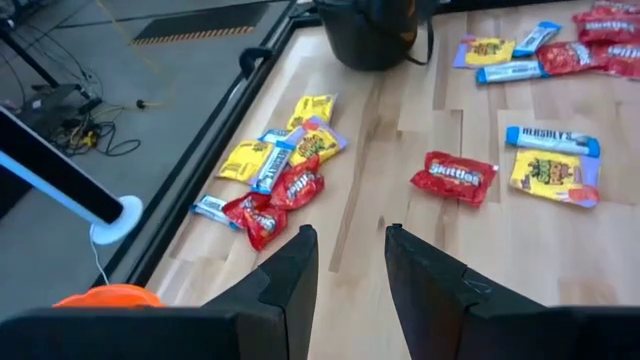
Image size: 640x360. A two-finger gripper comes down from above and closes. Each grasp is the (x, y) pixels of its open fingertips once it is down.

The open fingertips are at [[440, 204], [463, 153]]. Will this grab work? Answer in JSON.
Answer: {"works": true}

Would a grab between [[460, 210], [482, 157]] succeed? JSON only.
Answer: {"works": true}

